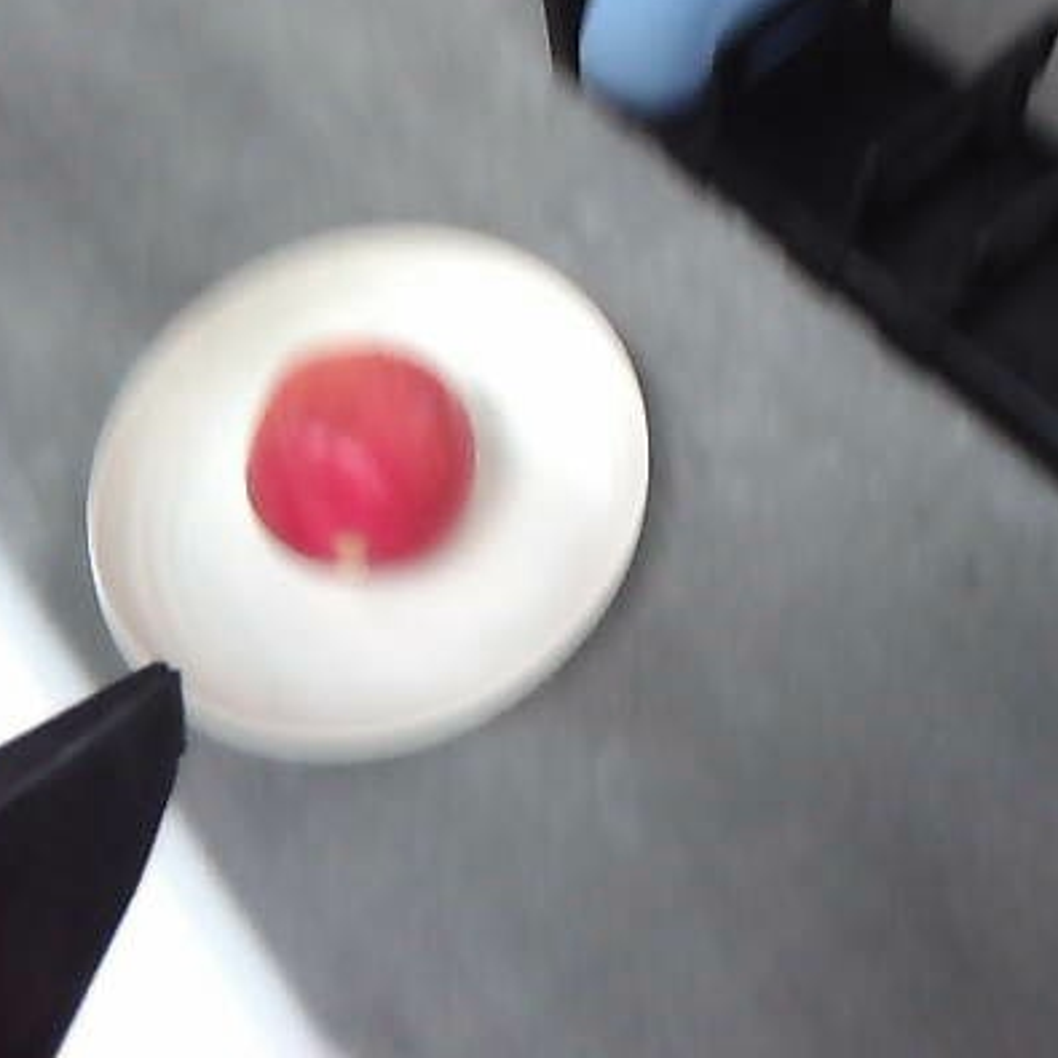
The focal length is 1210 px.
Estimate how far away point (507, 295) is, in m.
0.483
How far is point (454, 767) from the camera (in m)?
0.408
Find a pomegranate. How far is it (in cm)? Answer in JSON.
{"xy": [357, 456], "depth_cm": 38.6}
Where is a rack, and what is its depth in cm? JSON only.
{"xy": [1013, 285], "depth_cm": 48.3}
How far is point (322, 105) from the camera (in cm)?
56.4
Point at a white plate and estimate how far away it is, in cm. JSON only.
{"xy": [531, 550], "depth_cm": 44.4}
